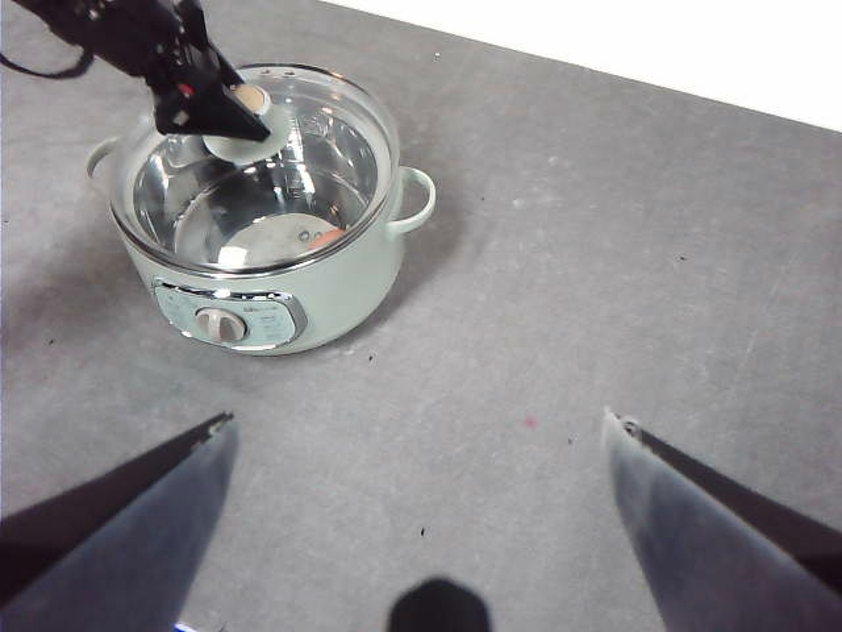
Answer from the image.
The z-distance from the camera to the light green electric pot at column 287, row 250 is 60.1 cm.
